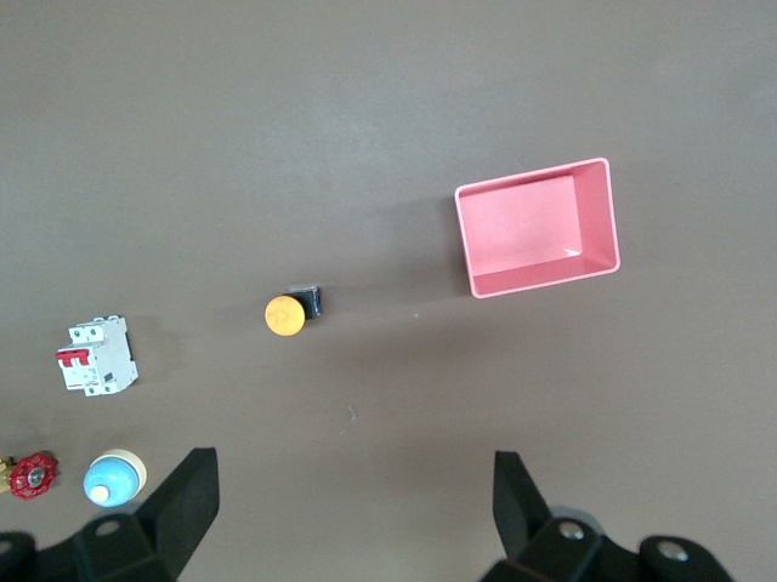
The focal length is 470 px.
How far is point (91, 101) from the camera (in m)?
0.487
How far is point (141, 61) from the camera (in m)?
0.480
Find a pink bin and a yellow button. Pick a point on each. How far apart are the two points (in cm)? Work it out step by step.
Pink bin: at (538, 229), depth ≈ 51.0 cm
Yellow button: at (284, 314), depth ≈ 44.4 cm
Difference in the image plane ≈ 27.5 cm
Depth difference = 51.0 - 44.4 = 6.6 cm
Distance = √(difference in the image plane² + depth difference²) = √(27.5² + 6.6²) = 28.3 cm
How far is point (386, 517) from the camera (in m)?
0.577
